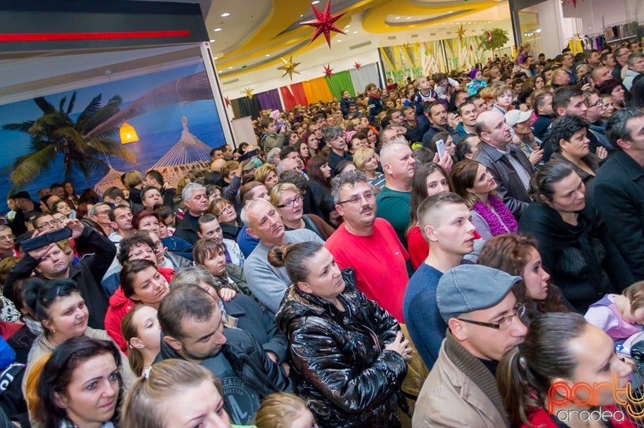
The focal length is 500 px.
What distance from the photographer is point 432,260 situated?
2.24 m

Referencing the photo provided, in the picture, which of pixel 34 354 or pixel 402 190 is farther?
pixel 402 190

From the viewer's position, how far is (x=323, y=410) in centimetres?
202

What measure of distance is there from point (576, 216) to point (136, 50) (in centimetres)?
787

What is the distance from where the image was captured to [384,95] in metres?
14.1

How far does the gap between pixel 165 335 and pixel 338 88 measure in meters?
25.3

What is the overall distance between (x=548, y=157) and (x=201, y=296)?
351cm

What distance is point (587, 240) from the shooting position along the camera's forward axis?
2.76 metres

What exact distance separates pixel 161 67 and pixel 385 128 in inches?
196

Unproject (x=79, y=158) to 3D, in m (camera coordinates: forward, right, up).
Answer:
(8.36, -4.02, 0.92)

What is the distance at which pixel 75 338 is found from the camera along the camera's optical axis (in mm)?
1953

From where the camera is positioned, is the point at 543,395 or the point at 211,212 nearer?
the point at 543,395

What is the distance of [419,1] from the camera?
19723mm

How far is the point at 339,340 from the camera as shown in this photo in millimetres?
2006

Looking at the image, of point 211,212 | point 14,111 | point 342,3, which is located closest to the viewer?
point 211,212

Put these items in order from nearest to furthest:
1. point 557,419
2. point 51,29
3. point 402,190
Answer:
1. point 557,419
2. point 402,190
3. point 51,29

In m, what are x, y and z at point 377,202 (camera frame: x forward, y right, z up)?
(3.44, 0.38, 0.08)

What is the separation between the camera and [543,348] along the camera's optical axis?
4.60 feet

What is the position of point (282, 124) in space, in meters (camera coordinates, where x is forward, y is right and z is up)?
(11.16, -0.87, 2.00)

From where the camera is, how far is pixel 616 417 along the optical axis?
1403 mm

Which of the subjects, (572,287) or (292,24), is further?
(292,24)

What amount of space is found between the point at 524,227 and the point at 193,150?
7636 millimetres

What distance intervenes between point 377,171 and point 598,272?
265 centimetres
